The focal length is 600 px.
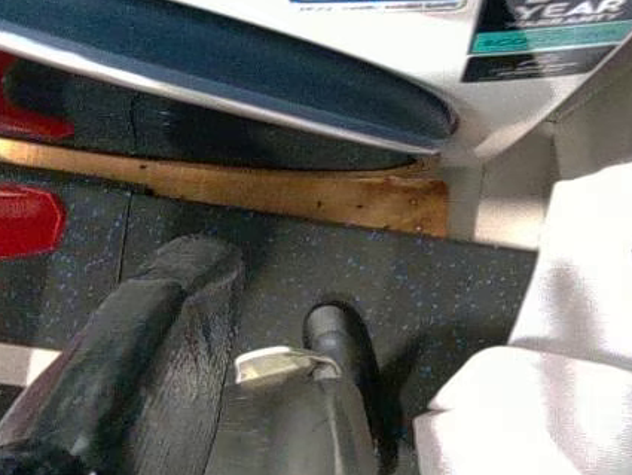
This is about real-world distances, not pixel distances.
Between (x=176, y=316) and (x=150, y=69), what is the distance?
0.12 metres

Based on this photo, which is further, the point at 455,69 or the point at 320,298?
the point at 320,298

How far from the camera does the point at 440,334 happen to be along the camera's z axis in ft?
2.10

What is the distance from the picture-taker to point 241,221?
671 mm

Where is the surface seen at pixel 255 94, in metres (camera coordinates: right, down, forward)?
(-0.018, -0.043, 0.181)

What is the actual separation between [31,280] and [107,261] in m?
0.09

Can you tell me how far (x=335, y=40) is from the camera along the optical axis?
0.19 meters

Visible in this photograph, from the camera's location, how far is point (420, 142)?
22.5cm

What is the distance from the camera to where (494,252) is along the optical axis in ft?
2.07

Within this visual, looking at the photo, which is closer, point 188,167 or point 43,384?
point 43,384

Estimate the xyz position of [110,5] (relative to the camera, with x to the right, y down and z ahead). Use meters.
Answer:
(-0.057, -0.064, 0.170)

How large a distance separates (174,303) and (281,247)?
0.59m

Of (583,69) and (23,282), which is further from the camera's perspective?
(23,282)

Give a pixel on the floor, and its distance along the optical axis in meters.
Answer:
[375, 273], 0.651 meters

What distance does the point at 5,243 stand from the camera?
24.41 inches

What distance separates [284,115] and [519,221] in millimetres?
626

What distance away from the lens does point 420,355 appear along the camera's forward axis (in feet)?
2.11

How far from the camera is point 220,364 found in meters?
0.09
